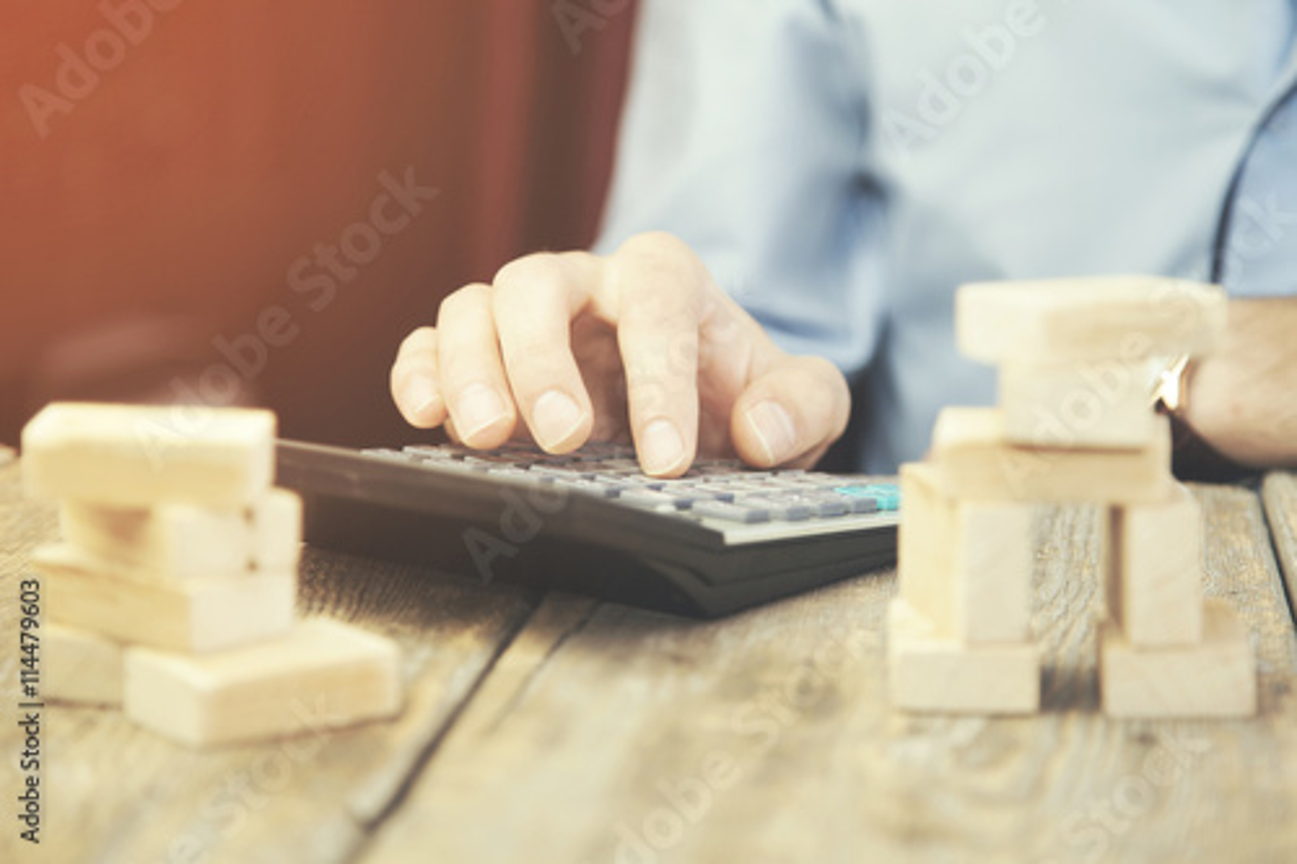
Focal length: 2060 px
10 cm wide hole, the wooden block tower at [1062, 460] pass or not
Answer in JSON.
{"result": true}
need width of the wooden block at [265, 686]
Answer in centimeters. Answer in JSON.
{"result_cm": 2.1}
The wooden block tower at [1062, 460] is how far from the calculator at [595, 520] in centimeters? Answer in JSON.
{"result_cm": 11.5}
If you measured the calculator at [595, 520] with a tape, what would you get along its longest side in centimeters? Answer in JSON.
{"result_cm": 16.7}
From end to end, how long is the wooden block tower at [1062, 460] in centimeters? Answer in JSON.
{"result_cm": 10.2}
